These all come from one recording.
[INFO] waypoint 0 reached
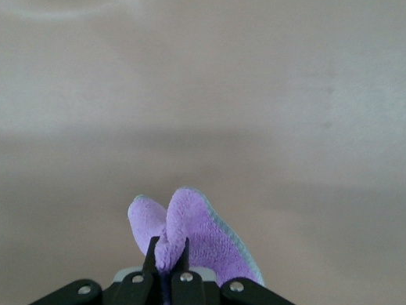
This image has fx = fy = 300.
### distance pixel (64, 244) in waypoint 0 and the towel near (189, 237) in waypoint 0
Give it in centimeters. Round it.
43 centimeters

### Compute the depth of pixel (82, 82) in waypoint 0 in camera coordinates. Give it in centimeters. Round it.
47 centimeters

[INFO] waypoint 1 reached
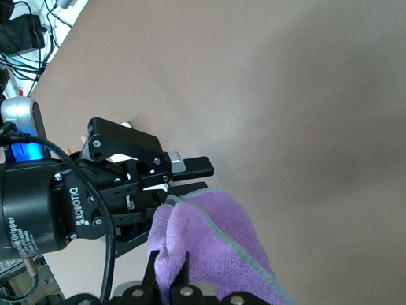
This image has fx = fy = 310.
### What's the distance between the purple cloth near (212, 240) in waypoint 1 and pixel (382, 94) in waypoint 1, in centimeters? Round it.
33 centimeters

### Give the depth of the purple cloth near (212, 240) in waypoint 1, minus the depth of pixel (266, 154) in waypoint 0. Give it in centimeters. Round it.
-27 centimeters

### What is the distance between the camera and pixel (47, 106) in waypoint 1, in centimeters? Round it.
80 centimeters

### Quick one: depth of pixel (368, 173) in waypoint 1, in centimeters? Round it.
41 centimeters

